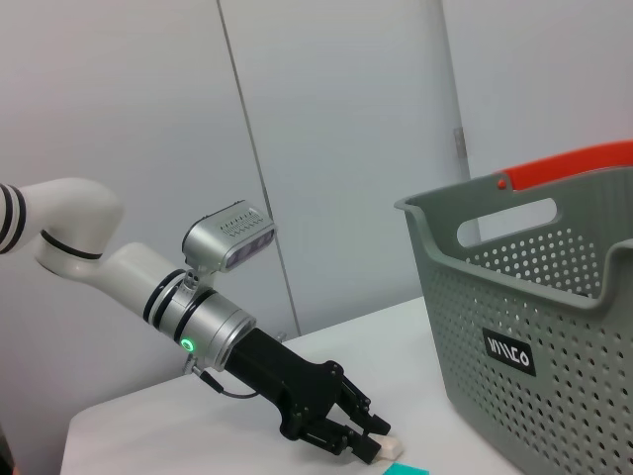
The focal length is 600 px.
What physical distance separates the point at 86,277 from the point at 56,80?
1.095ft

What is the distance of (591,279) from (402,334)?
24.7 cm

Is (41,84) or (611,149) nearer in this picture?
(611,149)

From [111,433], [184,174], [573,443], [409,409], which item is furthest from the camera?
[184,174]

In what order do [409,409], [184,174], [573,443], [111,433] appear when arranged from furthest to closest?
[184,174] → [111,433] → [409,409] → [573,443]

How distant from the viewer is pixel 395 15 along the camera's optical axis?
84.3 cm

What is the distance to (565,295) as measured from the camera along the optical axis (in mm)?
333

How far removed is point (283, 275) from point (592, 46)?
49.0 cm

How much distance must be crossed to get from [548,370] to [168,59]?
618 millimetres

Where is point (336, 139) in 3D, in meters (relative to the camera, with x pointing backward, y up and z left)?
(-0.856, 0.144, -0.021)

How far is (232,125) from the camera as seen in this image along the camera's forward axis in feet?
2.681

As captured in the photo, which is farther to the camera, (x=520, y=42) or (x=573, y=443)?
(x=520, y=42)

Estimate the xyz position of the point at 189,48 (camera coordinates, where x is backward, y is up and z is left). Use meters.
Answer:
(-0.786, 0.248, 0.173)

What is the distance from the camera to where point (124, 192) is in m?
0.795

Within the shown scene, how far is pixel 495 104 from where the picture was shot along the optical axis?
0.788 m

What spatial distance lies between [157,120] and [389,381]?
0.447 m

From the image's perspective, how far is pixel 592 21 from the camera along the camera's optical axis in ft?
1.990

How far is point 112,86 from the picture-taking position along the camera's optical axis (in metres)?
0.770

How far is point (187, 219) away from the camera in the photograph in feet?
2.703

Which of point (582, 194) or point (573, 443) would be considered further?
point (582, 194)

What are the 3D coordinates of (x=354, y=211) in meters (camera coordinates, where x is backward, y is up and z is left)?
(-0.882, 0.041, -0.048)

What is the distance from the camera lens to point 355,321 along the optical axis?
85.1 centimetres

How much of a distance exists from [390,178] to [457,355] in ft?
1.406
